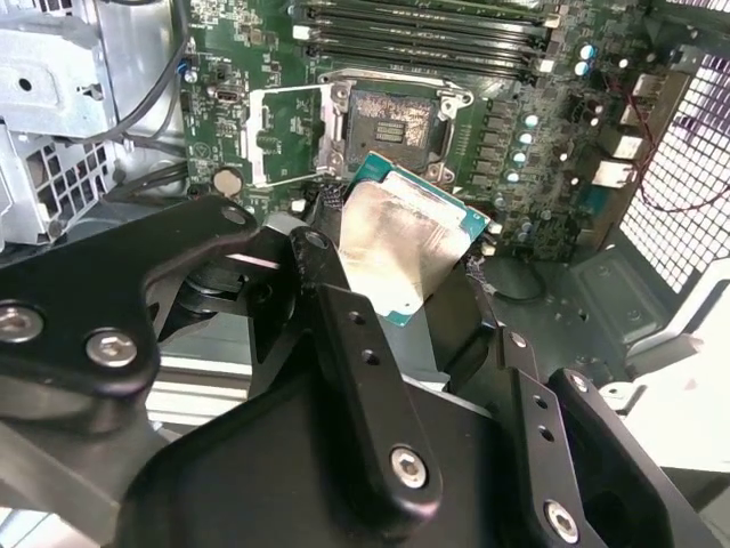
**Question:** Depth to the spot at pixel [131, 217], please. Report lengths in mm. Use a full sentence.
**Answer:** In camera coordinates, the spot at pixel [131, 217] has a depth of 349 mm.

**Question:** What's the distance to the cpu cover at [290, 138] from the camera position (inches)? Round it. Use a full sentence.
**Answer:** Relative to the camera, the cpu cover at [290, 138] sits at a depth of 12 in.

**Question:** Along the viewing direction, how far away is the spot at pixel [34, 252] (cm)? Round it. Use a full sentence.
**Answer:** The spot at pixel [34, 252] sits 28 cm from the camera.

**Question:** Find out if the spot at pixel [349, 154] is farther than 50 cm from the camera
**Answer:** no

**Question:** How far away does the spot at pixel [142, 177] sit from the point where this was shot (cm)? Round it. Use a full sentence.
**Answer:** The z-distance from the camera to the spot at pixel [142, 177] is 34 cm.

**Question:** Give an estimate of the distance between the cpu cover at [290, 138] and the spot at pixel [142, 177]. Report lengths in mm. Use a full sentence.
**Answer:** The distance from the cpu cover at [290, 138] to the spot at pixel [142, 177] is 123 mm.

